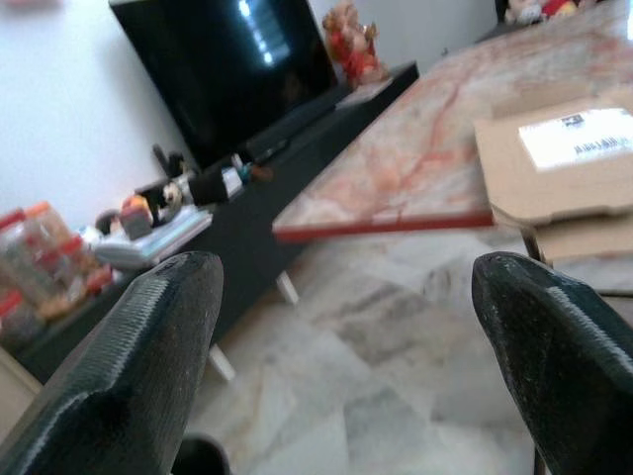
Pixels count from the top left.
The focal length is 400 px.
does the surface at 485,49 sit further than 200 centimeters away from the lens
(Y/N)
N

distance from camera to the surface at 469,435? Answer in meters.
Its depth is about 0.911 meters.

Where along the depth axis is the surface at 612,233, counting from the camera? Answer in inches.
I'd estimate 9.9 inches.

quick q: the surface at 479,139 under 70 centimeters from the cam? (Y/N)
Y

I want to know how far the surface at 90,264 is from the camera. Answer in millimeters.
The depth is 1102 millimeters.

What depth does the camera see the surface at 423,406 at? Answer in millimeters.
Looks like 1018 millimeters.

